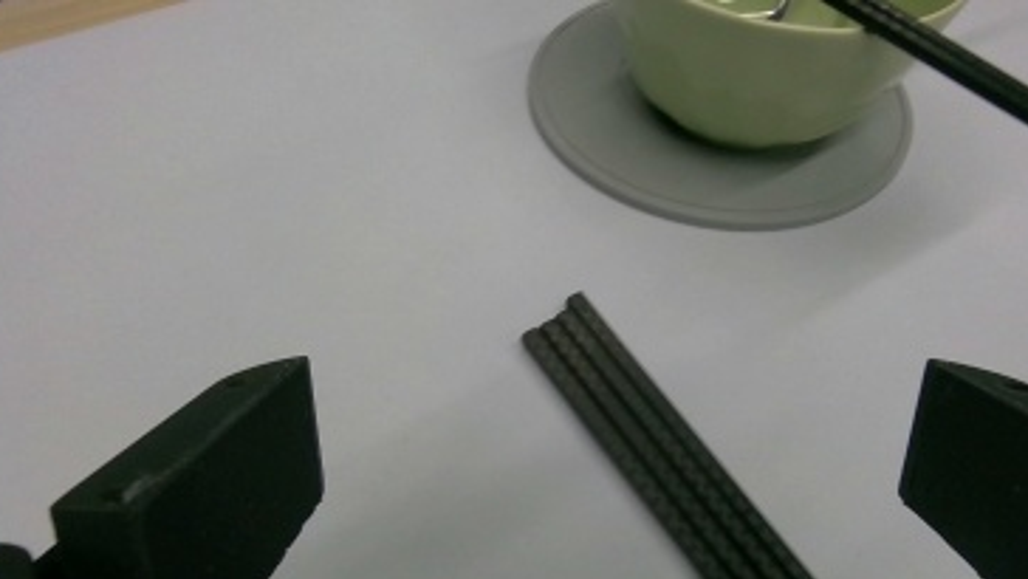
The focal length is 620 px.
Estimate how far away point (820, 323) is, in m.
0.200
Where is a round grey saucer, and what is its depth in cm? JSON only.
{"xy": [704, 184], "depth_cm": 22.7}
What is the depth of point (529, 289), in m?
0.205
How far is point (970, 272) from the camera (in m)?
0.212
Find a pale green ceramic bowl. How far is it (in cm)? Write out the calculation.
Pixel: (761, 83)
Edge pixels: (634, 73), (902, 73)
Size in pixels = 902 - 634 = 268 px
Physical size ~ 8.7 cm
Distance from the camera = focal length * physical size / size in pixels = 620 * 8.7 / 268 = 20.1 cm
